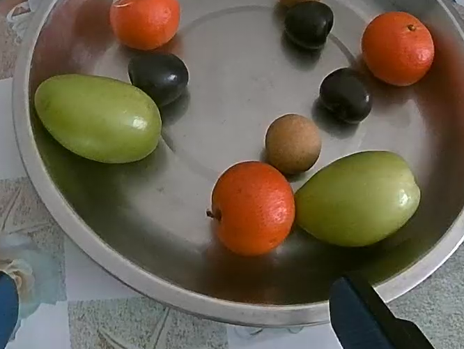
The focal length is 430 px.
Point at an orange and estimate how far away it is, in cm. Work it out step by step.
Pixel: (251, 195)
Edge pixels: (235, 164), (269, 250)
Size in the image = √((269 − 235)² + (250 − 164)²) = 92 px
Physical size ≈ 3.6 cm
Distance from the camera = focal length × physical size ÷ size in the image = 430 × 3.6 ÷ 92 = 16.8 cm
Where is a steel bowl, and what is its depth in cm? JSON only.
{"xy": [139, 220], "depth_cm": 18.6}
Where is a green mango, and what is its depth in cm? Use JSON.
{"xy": [360, 197], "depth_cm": 15.5}
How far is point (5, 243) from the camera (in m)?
0.190
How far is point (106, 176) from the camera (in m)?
0.196
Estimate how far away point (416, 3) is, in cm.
20.6
